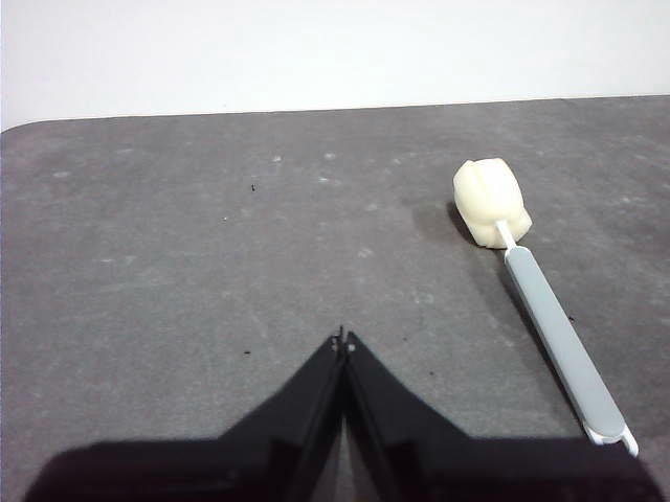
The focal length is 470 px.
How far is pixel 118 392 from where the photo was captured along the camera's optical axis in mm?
271

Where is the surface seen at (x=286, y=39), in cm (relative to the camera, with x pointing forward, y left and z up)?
(67.4, 8.0, 30.1)

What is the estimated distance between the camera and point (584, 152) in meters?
0.591

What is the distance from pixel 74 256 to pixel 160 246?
0.066 m

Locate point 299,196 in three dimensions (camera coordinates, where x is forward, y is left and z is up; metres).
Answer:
(0.486, 0.044, 0.057)

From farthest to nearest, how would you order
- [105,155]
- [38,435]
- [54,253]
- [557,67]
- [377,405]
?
[557,67], [105,155], [54,253], [38,435], [377,405]

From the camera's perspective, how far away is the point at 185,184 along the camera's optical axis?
510 mm

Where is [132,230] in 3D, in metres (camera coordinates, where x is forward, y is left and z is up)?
(0.426, 0.188, 0.019)

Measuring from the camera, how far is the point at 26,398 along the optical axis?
0.879ft

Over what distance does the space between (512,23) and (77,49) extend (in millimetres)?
615

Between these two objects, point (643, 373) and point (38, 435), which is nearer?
point (38, 435)

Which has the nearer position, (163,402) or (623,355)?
(163,402)

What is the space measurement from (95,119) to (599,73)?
2.565 ft

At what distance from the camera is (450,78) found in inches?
29.12

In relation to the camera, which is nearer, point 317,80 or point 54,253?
point 54,253

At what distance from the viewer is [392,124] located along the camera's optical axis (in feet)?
2.232

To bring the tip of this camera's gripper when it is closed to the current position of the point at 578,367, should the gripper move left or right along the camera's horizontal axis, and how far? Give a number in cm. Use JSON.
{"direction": "right", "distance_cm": 13.2}

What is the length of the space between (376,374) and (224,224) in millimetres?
356

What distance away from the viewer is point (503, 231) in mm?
380

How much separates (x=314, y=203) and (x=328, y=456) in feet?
1.253

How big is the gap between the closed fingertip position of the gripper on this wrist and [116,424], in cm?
18.2

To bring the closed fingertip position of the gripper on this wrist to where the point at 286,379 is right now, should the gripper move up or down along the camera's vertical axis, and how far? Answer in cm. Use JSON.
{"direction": "down", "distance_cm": 4.8}

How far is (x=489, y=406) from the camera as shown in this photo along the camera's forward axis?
0.263 meters

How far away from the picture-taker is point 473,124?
677 mm

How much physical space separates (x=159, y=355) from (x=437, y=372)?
170mm

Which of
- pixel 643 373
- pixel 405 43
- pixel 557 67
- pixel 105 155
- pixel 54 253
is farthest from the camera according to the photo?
pixel 557 67

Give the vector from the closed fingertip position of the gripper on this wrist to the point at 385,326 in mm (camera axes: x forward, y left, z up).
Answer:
(186, -29, -24)
